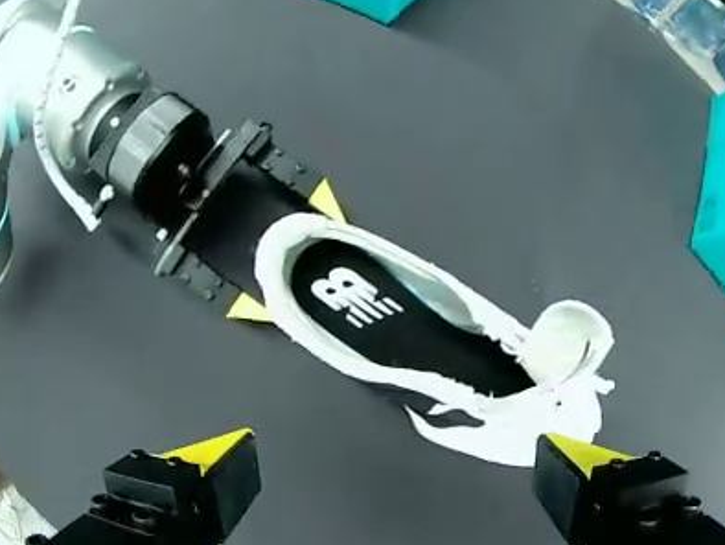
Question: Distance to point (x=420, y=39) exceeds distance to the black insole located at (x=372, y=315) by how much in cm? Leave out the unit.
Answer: 7.6

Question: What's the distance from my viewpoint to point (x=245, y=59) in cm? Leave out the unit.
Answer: 33.2

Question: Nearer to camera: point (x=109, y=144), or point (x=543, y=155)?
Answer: point (x=109, y=144)

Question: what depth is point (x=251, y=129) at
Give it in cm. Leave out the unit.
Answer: 25.2

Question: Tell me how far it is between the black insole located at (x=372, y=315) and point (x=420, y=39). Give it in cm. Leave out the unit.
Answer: 28.5

